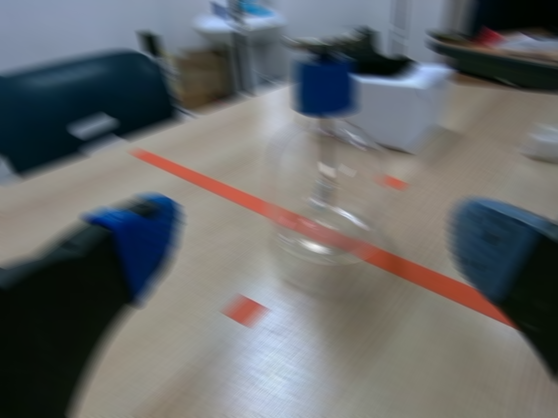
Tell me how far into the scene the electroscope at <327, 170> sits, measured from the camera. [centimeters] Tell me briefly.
Roughly 21.5 cm.
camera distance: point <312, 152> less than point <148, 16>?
yep
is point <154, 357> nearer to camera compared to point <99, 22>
yep
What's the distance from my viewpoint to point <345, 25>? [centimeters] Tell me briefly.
The depth is 243.1 cm.
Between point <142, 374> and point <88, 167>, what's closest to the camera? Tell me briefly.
Looks like point <142, 374>.
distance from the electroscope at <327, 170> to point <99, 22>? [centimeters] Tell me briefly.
Approximately 222.5 cm.
